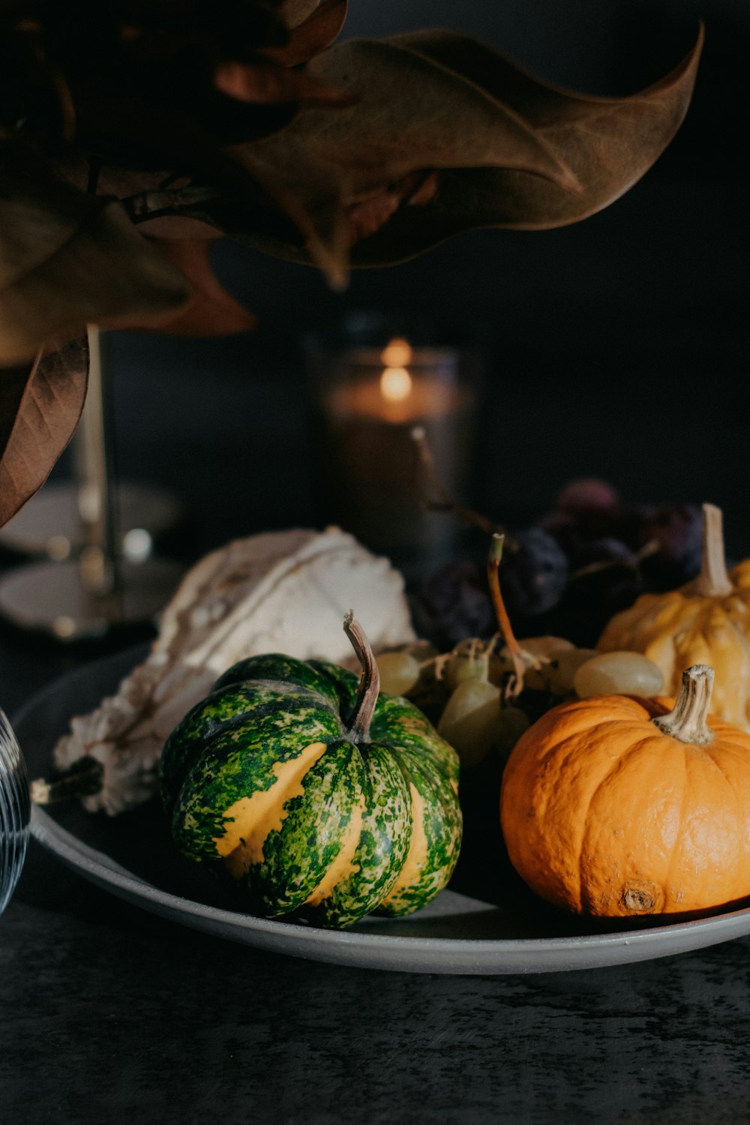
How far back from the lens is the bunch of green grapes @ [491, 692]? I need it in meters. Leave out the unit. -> 0.515
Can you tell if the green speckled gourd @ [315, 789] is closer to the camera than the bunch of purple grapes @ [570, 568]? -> Yes
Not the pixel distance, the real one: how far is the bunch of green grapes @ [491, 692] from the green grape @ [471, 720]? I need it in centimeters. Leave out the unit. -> 1.1
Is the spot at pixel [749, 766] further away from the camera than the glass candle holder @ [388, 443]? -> No
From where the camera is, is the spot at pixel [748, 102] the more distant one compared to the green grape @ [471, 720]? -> Yes
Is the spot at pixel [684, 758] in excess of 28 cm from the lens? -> Yes
